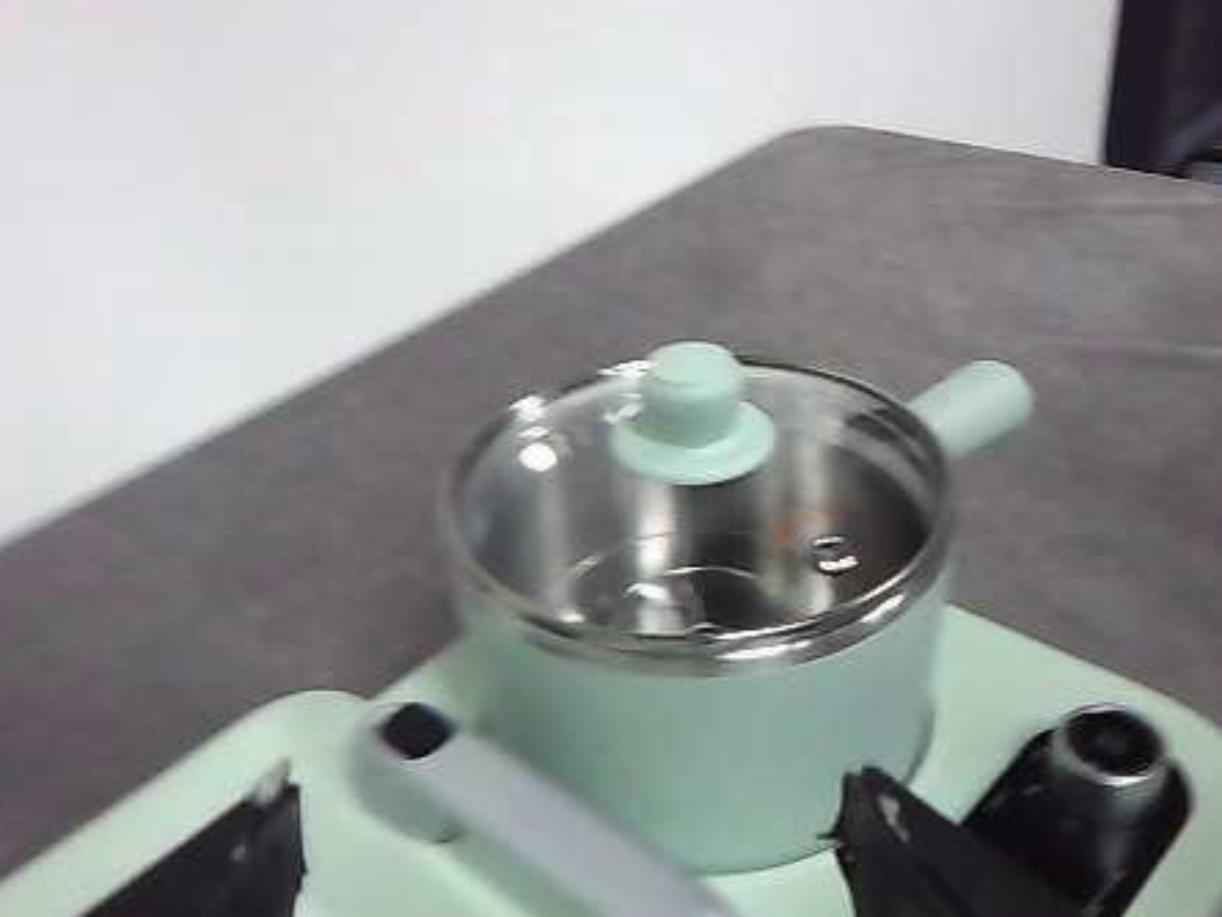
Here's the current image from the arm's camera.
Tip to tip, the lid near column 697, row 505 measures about 0.152 metres.
